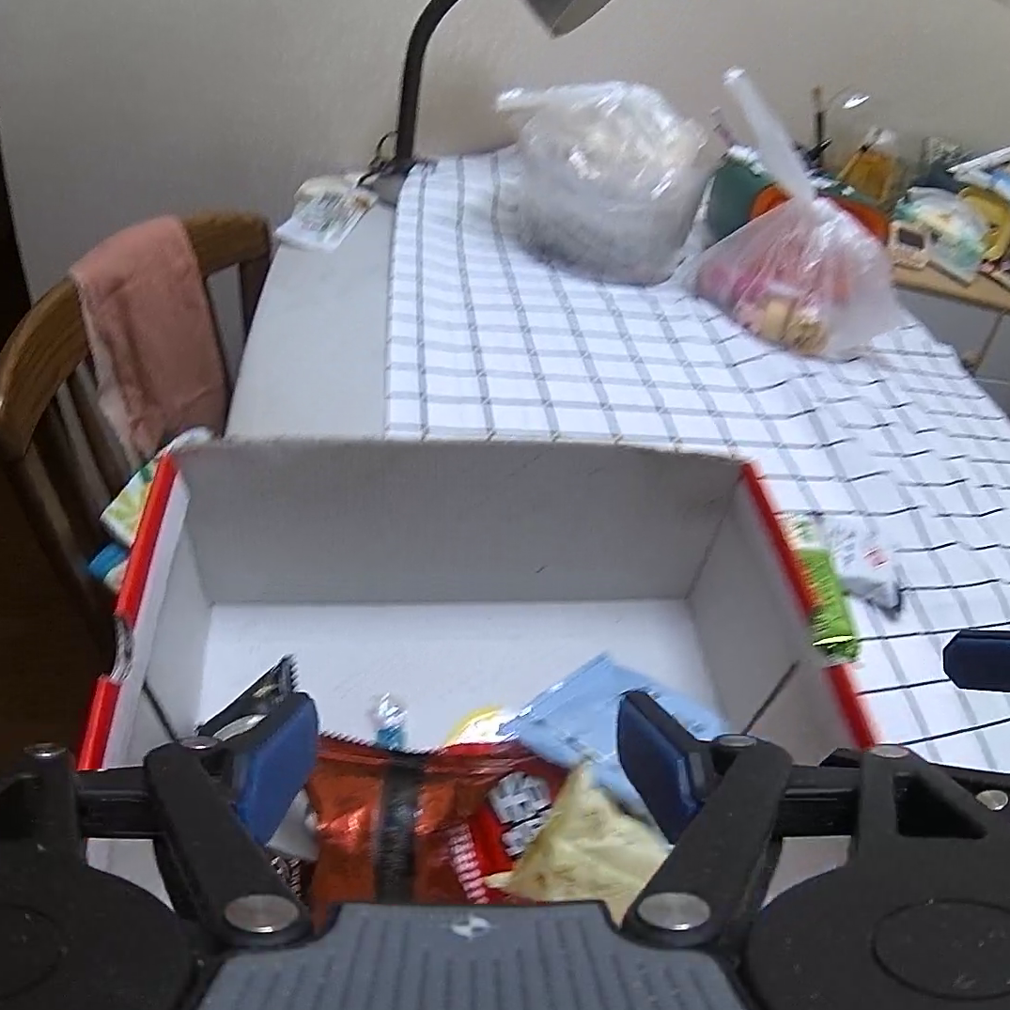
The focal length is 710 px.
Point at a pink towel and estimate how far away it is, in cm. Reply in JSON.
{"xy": [149, 325], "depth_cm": 64.8}
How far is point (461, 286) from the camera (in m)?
0.640
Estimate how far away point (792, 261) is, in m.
0.584
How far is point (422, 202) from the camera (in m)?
0.740
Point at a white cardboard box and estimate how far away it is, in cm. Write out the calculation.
Pixel: (453, 579)
Edge pixels: (473, 442), (475, 709)
Size in pixels = √((475 - 473)² + (709 - 442)²) = 267 px
Physical size ≈ 12.8 cm
Distance = focal length × physical size / size in pixels = 710 × 12.8 / 267 = 34.0 cm
